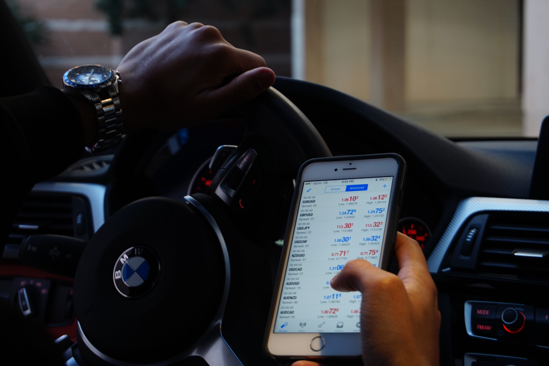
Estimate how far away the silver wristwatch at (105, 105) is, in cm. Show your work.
Opposite edges: (83, 64), (115, 144)
Real size ≈ 7.1 cm
Size in pixels = √((115 − 83)² + (144 − 64)²) = 86 px
Focal length ≈ 1110 px
Depth = focal length × real size ÷ size in pixels = 1110 × 7.1 ÷ 86 = 91.6 cm
